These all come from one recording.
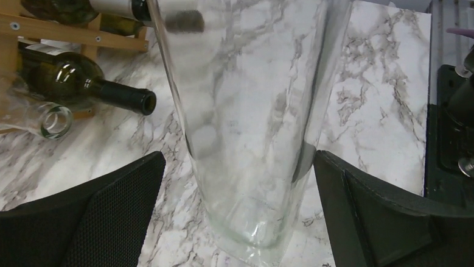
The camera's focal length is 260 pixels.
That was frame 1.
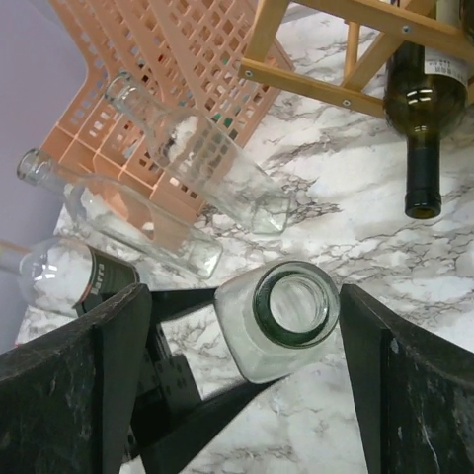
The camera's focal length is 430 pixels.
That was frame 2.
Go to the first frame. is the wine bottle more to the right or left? left
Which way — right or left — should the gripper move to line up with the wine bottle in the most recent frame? left
